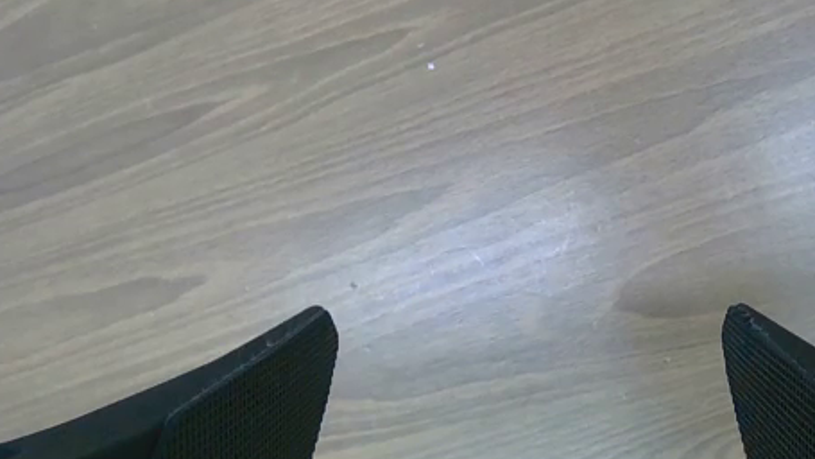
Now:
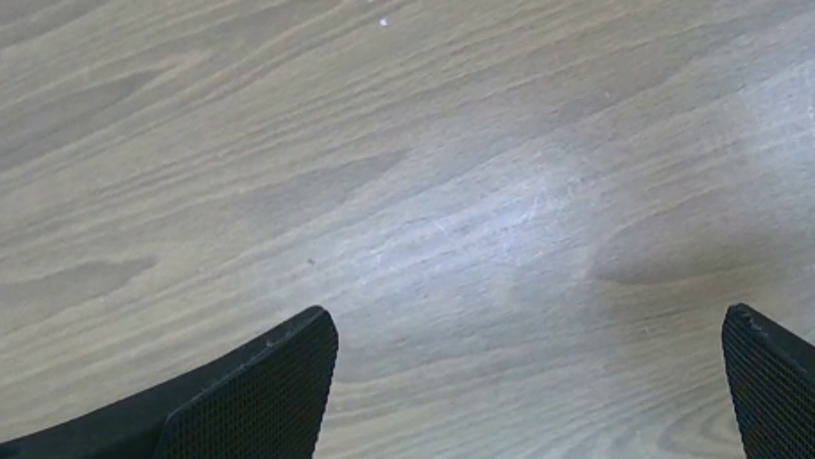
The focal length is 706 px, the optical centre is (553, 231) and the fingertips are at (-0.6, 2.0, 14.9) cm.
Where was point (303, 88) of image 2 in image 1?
[353, 124]
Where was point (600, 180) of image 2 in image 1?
[629, 219]
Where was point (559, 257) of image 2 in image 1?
[588, 289]
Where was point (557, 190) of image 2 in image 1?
[588, 227]
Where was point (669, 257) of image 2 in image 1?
[690, 293]
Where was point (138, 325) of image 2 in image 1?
[185, 339]
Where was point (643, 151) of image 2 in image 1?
[670, 194]
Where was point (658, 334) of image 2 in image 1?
[679, 364]
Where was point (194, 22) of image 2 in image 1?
[254, 59]
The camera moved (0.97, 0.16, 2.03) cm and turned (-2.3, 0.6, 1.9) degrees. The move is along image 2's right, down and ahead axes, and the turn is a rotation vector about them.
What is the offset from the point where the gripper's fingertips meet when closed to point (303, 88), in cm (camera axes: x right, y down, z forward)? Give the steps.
Match in image 1: (353, 124)
Lens distortion: small
Without the rotation = (353, 124) rotated by (2.3, -0.6, -1.9) degrees = (340, 101)
Parallax in x = 340 - 303 = 37 px
Pixels from centre = 340 - 553 = -213 px
Depth = (focal length · move right - pixels from centre · move ahead) / parallax = (706 · 0.97 - (-213) · 2.03) / 37 = (684.82 - (-432.39)) / 37 = 1117.21 / 37 = 30.2 cm
Right of the camera = (x - centre x) · depth / focal length = (303 - 553) · 30.2 / 706 = -10.7 cm
Down from the camera = (y - centre y) · depth / focal length = (88 - 231) · 30.2 / 706 = -6.1 cm
From the fingertips = (right, down, depth) - fingertips = (-10.7, -6.1, 30.2) - (-0.6, 2.0, 14.9) = (-10.1, -8.1, 15.3) cm
Is that point where the fingertips would close? no
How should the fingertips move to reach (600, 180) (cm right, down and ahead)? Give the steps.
Match in image 1: (629, 219)
Lens distortion: small
Without the rotation = (629, 219) rotated by (2.3, -0.6, -1.9) degrees = (621, 188)
Parallax in x = 621 - 600 = 21 px
Pixels from centre = 621 - 553 = 68 px
Depth = (focal length · move right - pixels from centre · move ahead) / parallax = (706 · 0.97 - 68 · 2.03) / 21 = (684.82 - 138.04) / 21 = 546.78 / 21 = 26.0 cm
Right of the camera = (x - centre x) · depth / focal length = (600 - 553) · 26.0 / 706 = 1.7 cm
Down from the camera = (y - centre y) · depth / focal length = (180 - 231) · 26.0 / 706 = -1.9 cm
From the fingertips = (right, down, depth) - fingertips = (1.7, -1.9, 26.0) - (-0.6, 2.0, 14.9) = (2.3, -3.9, 11.1) cm
Is that point where the fingertips would close? no
